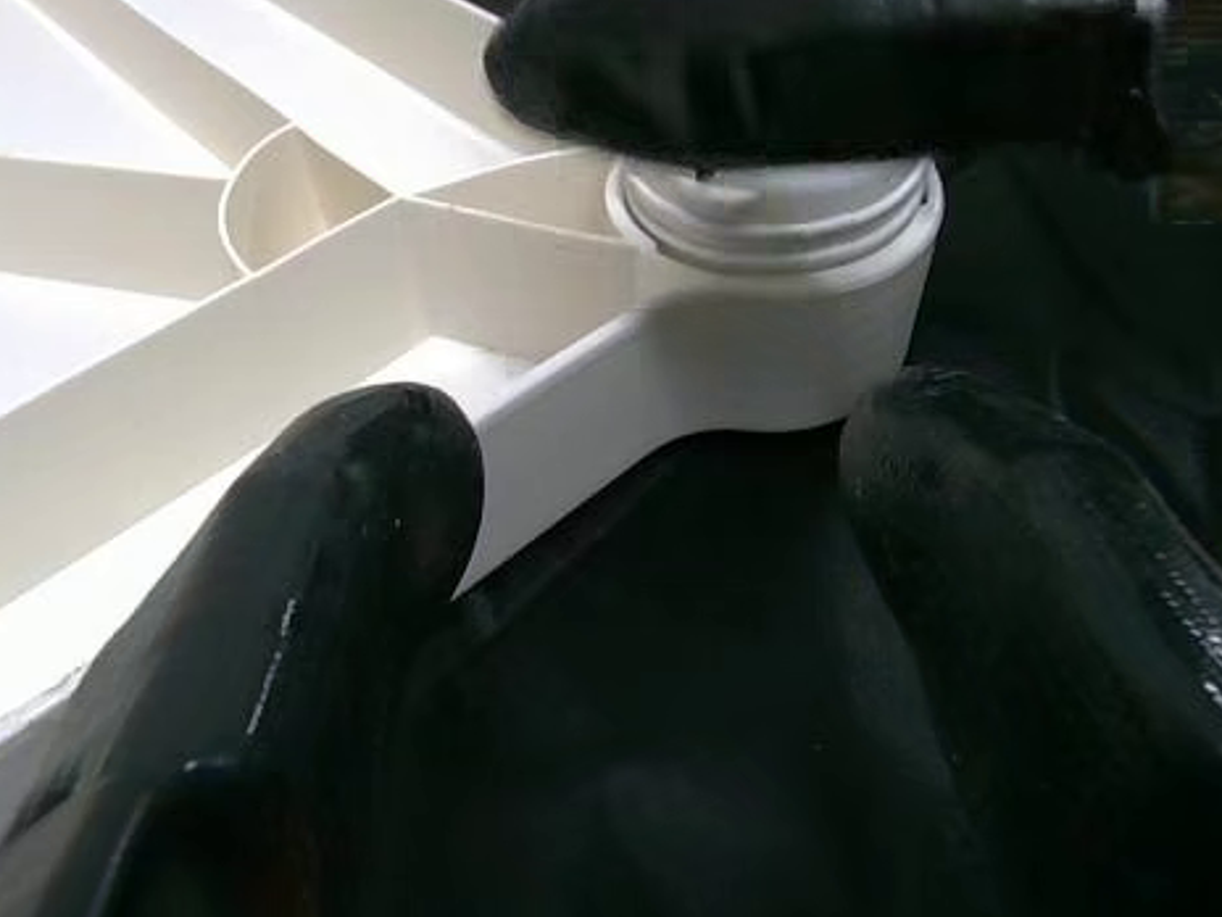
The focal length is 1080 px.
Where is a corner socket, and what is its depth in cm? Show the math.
Location: (783, 246)
Endpoints: (614, 218), (915, 218)
Size in the image = 915 - 614 = 301 px
Physical size ≈ 4.5 cm
Depth = focal length * physical size / size in the image = 1080 * 4.5 / 301 = 16.1 cm
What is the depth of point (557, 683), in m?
0.16
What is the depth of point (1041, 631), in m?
0.07
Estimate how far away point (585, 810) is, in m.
0.15
